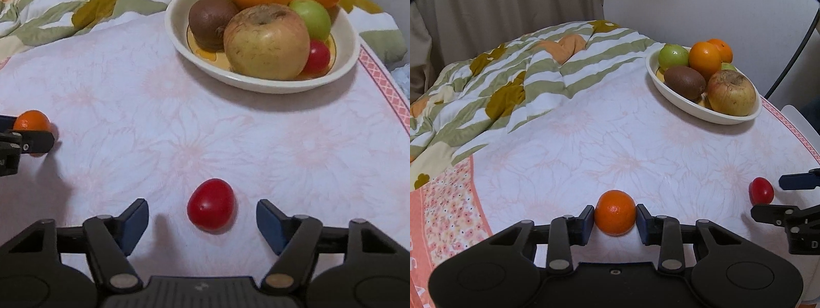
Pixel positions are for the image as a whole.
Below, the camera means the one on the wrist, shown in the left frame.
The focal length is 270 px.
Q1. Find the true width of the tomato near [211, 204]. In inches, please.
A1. 1.3 in

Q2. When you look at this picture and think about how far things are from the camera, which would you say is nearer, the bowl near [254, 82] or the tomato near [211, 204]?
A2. the tomato

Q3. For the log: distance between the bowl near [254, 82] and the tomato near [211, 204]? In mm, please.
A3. 95 mm

